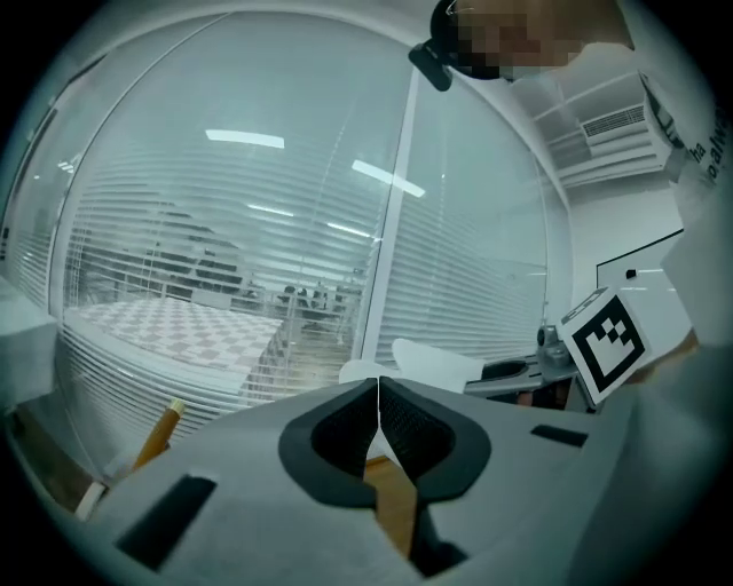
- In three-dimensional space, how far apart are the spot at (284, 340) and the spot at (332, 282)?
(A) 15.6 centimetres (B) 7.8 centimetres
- (A)
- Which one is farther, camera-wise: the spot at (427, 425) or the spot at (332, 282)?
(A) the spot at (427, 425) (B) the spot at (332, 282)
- (B)
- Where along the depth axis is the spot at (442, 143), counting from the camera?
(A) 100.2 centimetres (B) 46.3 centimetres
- (B)
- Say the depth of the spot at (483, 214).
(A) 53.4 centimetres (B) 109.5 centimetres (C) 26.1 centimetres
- (A)
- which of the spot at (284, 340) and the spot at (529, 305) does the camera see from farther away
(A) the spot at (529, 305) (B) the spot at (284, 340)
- (A)
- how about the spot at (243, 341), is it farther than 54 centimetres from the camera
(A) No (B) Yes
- (A)
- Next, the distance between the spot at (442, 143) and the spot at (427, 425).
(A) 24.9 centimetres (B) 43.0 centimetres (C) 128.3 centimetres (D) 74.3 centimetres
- (D)
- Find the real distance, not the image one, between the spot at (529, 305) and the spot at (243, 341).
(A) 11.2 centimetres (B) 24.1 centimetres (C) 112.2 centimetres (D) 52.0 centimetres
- (C)
